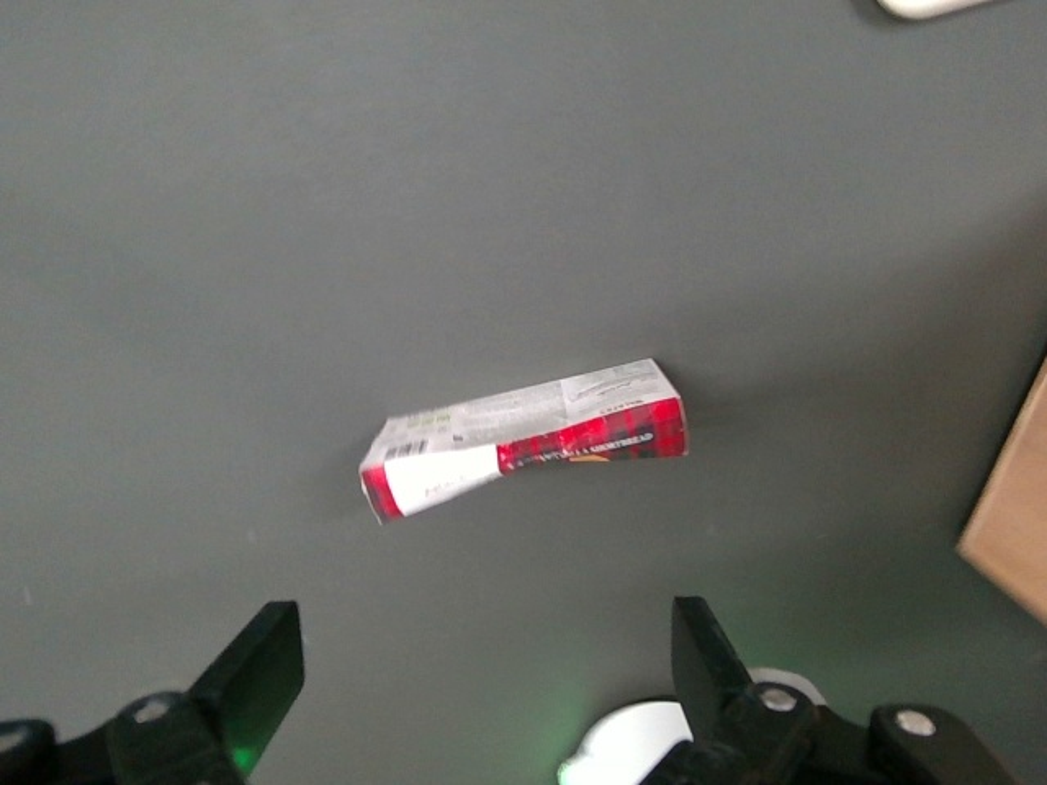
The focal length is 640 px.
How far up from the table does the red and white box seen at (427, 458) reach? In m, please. 0.112m.
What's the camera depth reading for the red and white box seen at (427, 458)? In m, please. 0.398m.
